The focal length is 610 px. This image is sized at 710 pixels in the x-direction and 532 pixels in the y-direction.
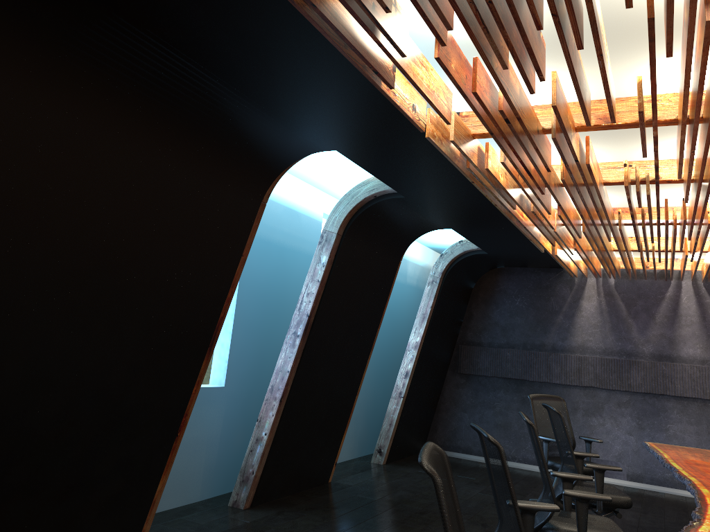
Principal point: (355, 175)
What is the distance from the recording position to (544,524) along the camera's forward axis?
13.0ft

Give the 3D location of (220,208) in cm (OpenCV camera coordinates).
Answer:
(-100, 25, 453)

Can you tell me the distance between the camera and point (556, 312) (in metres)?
9.66

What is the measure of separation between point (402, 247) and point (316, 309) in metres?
1.69

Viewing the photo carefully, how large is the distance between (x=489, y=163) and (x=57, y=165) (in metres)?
2.86

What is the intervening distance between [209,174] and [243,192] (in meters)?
0.42

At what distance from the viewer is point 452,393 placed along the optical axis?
10.0 meters

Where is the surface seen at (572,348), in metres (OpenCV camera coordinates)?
(3.37, 2.70, 9.42)

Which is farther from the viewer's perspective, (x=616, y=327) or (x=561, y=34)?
(x=616, y=327)

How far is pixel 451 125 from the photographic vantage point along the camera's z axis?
3954mm

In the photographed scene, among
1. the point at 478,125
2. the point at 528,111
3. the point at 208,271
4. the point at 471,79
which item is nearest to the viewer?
the point at 471,79

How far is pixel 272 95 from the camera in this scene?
3802 mm

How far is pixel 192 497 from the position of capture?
5794 millimetres

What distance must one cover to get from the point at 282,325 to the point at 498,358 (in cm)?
424

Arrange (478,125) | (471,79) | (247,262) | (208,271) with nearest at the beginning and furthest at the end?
1. (471,79)
2. (478,125)
3. (208,271)
4. (247,262)

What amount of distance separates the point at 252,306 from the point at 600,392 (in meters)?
5.63

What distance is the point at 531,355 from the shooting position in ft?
31.6

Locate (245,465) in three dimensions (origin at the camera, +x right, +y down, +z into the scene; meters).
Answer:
(-1.06, 2.80, 5.84)

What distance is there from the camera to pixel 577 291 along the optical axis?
9616 mm

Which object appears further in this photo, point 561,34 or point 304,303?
point 304,303

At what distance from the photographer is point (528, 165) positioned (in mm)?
4386

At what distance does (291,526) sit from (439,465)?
370 cm

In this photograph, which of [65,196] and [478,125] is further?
[478,125]
